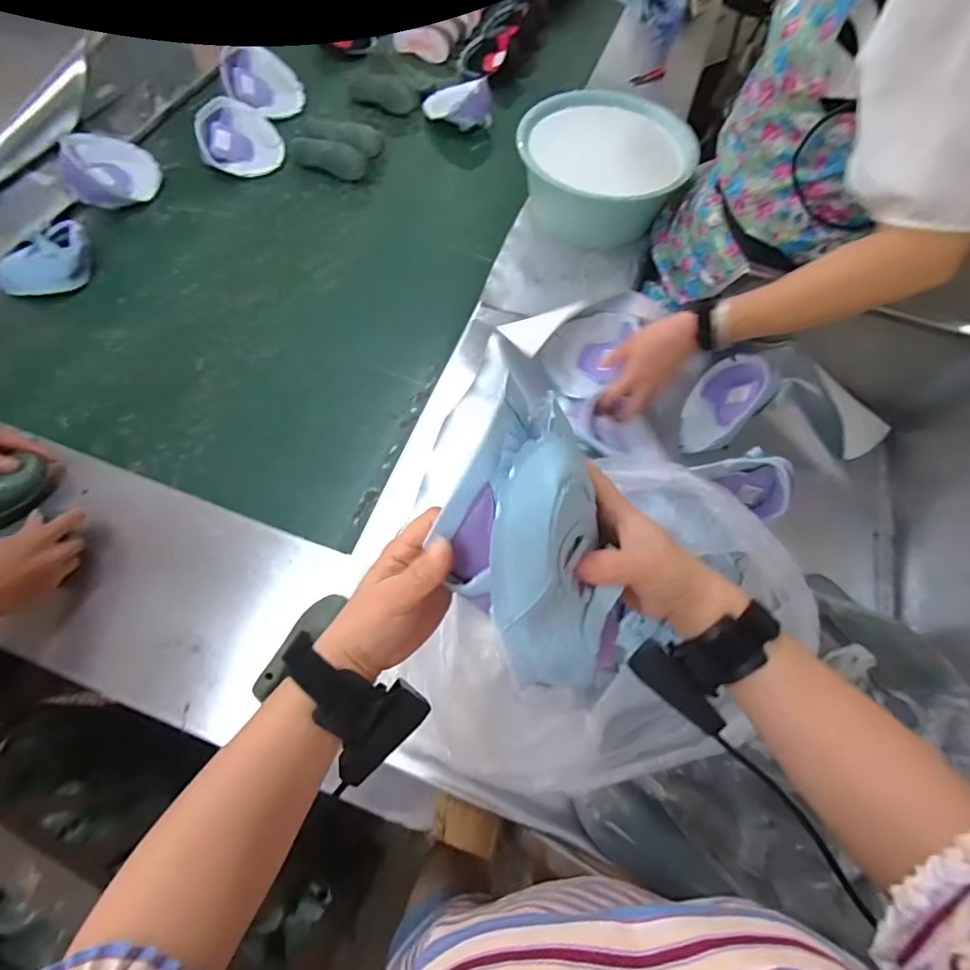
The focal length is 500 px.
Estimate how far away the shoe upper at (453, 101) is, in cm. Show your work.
Opposite edges: (422, 104), (492, 104)
Real size ≈ 14.9 cm
Apparent size = 492 - 422 = 70 px
Distance = focal length × real size / apparent size = 500 × 14.9 / 70 = 106.4 cm
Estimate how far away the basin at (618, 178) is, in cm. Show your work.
Opposite edges: (518, 153), (700, 153)
Real size ≈ 33.2 cm
Apparent size = 700 - 518 = 182 px
Distance = focal length × real size / apparent size = 500 × 33.2 / 182 = 91.2 cm
